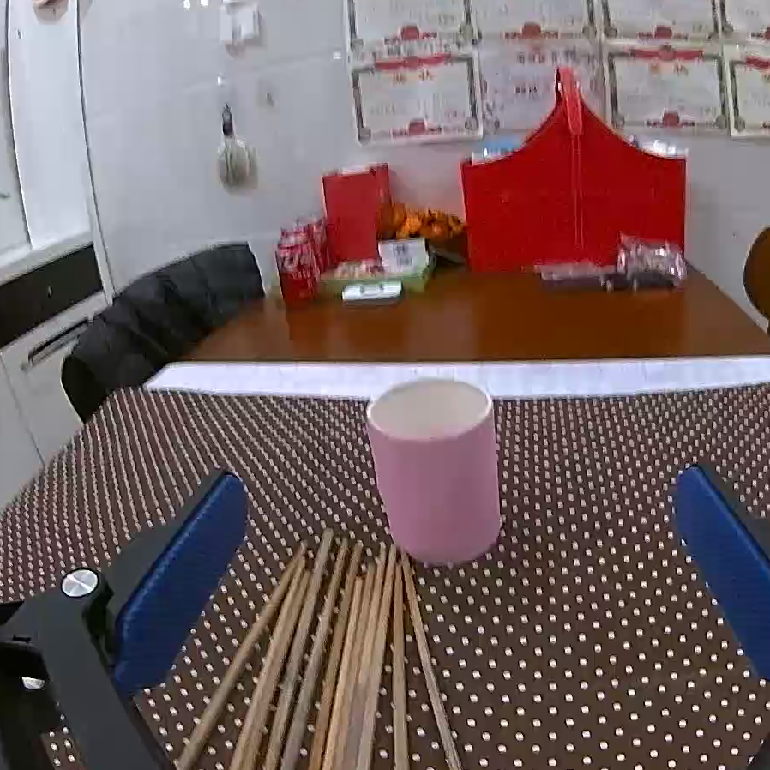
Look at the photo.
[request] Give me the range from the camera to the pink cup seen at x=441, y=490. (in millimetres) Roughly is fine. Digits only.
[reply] 316
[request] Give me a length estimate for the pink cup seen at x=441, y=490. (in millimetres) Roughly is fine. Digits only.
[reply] 130
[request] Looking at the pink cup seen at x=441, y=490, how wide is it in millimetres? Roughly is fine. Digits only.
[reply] 78
